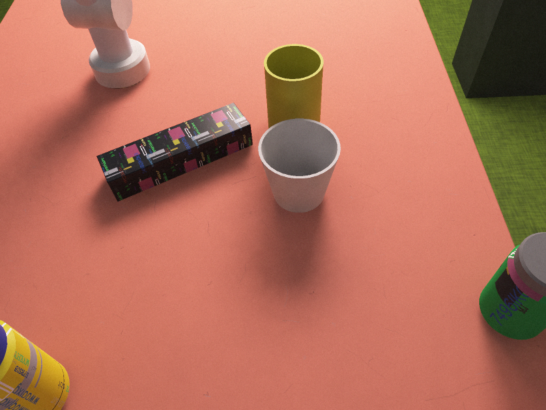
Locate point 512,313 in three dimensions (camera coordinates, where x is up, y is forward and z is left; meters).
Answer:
(-0.095, 0.393, -0.208)

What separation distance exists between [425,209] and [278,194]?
0.559 ft

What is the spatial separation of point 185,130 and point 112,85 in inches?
7.22

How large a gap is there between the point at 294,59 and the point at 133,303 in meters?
0.332

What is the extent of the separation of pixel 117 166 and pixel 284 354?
28.6 centimetres

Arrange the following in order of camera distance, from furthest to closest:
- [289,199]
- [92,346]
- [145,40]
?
[145,40], [289,199], [92,346]

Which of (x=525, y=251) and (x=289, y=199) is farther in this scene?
(x=289, y=199)

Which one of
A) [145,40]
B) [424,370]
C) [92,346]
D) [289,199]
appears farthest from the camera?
[145,40]

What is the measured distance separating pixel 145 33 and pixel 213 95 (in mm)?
206

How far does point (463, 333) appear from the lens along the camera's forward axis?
43.1cm

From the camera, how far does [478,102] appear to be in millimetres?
1593

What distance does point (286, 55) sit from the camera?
0.536 m

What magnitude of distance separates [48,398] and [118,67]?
1.460 ft

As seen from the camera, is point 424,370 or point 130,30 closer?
point 424,370

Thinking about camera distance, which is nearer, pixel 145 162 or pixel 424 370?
pixel 424 370

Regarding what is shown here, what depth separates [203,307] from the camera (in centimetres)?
45.8

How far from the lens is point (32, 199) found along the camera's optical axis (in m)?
0.552

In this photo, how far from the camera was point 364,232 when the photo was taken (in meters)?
0.503

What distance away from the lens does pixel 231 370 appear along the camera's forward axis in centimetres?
42.0

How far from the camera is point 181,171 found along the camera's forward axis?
0.559 m

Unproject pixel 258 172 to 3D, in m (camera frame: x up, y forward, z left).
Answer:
(0.040, 0.562, 0.018)

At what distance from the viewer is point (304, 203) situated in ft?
1.653

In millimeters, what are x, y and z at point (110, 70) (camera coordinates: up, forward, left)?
(191, 643, 231)
